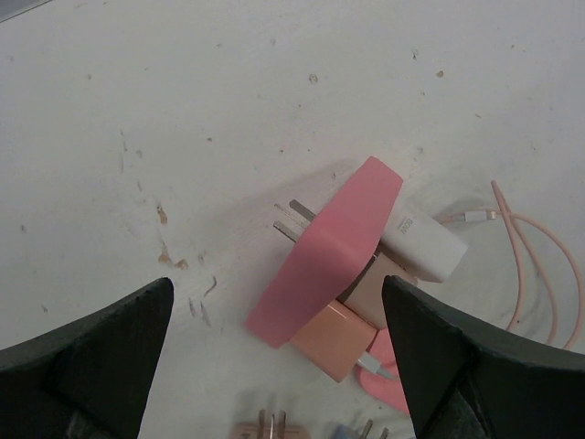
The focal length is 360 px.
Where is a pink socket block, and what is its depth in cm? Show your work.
Pixel: (335, 247)
Endpoints: (301, 235), (355, 277)
Size in pixels = sqrt((355 - 301)^2 + (277 - 235)^2) = 68 px
Actual size: about 3.0 cm
Distance = focal length * actual size / size in pixels = 360 * 3.0 / 68 = 15.9 cm
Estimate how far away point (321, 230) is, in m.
0.155
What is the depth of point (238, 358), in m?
0.260
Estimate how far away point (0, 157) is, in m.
0.268
